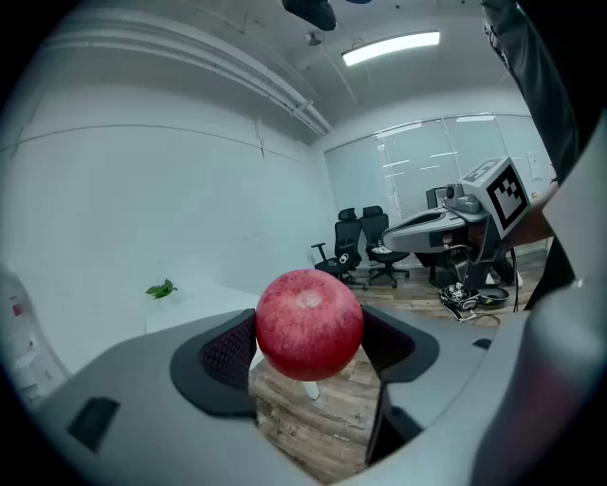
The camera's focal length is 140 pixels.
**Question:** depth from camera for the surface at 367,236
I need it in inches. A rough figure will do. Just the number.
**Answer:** 83

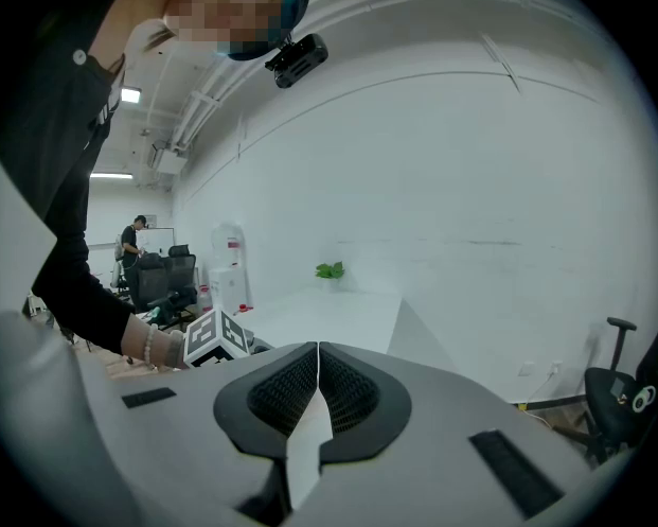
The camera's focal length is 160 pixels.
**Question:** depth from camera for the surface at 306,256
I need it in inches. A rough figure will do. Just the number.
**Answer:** 43

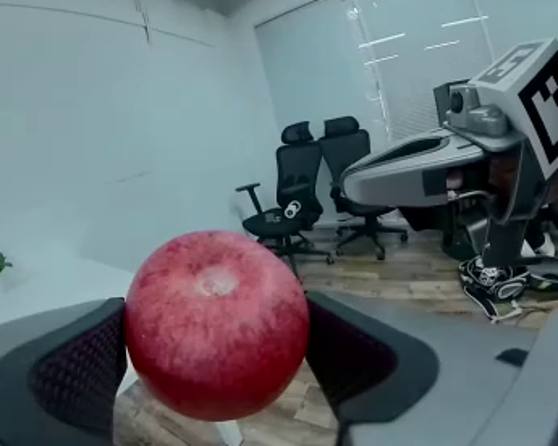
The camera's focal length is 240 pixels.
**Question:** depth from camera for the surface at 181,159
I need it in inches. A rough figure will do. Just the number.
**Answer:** 62

